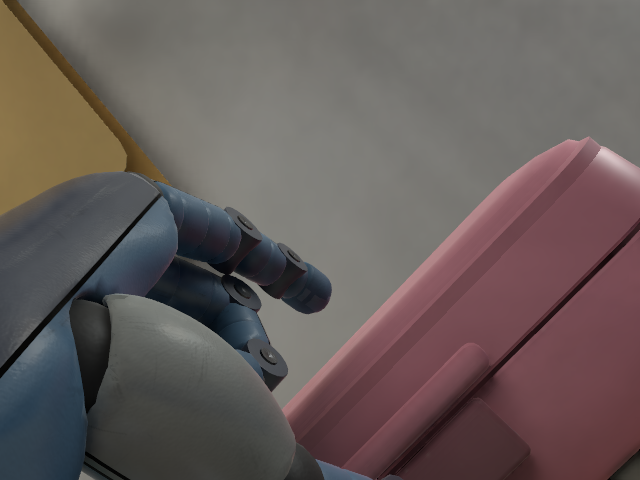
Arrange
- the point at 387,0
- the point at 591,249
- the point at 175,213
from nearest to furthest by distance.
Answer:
the point at 175,213 < the point at 591,249 < the point at 387,0

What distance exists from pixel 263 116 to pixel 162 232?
0.412m

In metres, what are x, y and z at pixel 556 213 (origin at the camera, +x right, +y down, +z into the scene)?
(0.064, -0.007, 0.156)

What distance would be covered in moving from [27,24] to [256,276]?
1.481 ft

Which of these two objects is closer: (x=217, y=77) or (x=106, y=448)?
(x=106, y=448)

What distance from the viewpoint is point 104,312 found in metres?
0.081

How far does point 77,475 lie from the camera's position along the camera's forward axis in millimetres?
71

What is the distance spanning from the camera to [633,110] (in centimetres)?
45.6

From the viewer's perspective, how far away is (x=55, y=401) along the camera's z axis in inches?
2.60

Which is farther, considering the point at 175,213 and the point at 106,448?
the point at 175,213

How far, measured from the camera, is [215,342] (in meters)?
0.086

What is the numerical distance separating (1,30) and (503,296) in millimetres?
474

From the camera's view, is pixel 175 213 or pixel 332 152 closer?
pixel 175 213

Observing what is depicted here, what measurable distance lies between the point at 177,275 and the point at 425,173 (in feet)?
1.210

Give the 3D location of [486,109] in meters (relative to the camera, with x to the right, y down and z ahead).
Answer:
(0.136, -0.107, 0.474)

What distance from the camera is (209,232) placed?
0.138 meters

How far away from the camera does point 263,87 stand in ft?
1.653

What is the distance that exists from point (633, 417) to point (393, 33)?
399 mm

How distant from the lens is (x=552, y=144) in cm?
46.5

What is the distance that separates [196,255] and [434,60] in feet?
1.291

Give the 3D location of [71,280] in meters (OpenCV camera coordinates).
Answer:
(-0.034, 0.006, 0.080)

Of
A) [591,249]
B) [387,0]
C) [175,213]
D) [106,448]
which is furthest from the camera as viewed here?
[387,0]

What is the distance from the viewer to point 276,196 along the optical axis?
50.0cm
